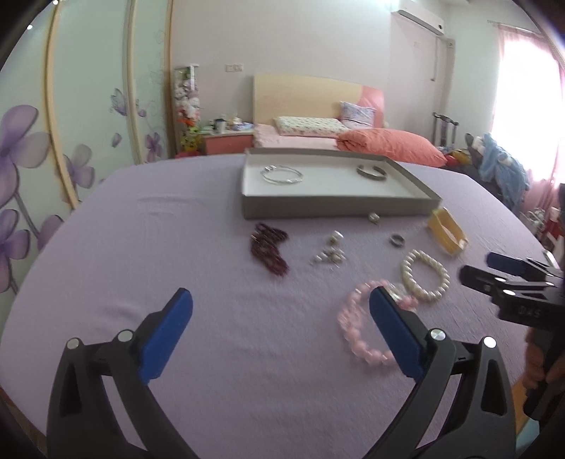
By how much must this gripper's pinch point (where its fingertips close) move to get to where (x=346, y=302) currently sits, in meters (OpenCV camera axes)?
(0.060, 0.032, 0.055)

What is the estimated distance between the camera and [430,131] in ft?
7.682

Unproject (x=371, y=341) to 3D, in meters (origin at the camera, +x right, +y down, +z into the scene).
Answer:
(0.074, 0.093, 0.153)

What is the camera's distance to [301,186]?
0.360 m

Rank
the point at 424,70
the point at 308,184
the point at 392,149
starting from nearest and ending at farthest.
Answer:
1. the point at 308,184
2. the point at 392,149
3. the point at 424,70

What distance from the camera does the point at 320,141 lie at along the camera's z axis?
1693 millimetres

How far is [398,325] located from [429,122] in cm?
340.5

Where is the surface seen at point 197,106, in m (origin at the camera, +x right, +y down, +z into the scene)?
(-0.837, -1.227, 1.789)

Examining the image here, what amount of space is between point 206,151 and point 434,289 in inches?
82.49

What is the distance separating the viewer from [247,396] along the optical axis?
117 mm

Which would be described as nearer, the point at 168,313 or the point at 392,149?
the point at 168,313

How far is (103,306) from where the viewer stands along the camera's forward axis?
0.507ft

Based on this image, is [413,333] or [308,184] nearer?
[413,333]

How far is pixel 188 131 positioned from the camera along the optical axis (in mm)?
1853

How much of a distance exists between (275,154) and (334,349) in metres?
0.386

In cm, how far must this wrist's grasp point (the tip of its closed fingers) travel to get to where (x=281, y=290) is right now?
6.9

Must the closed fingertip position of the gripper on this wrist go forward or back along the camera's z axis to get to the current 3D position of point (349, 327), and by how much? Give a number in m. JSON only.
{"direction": "forward", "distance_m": 0.029}

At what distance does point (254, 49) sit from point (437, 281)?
2393 millimetres

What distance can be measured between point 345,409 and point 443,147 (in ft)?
9.321

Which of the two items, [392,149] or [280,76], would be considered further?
[280,76]

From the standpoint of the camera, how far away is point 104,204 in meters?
0.306

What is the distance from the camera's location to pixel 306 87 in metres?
1.877

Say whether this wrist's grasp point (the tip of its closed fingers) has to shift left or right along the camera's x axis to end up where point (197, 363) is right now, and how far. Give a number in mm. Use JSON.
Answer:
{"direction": "left", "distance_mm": 64}

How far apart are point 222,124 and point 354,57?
1.641 m

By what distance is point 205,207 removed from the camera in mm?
303

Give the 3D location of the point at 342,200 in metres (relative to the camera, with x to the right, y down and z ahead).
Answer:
(0.080, -0.039, 0.280)

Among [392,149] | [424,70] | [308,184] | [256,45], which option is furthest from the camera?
[424,70]
